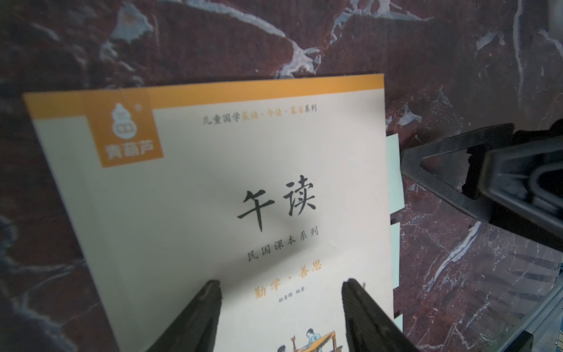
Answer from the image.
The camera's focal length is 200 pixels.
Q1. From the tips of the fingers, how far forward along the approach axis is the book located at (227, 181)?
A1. 1.9 cm

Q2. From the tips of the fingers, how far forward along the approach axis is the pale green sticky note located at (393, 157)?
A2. 6.8 cm

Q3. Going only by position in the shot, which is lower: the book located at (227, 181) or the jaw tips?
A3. the jaw tips

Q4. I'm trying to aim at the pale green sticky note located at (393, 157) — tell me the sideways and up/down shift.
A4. 8.1 cm right, then 3.6 cm up

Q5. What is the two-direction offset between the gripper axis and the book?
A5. 2.5 cm left, then 4.4 cm up

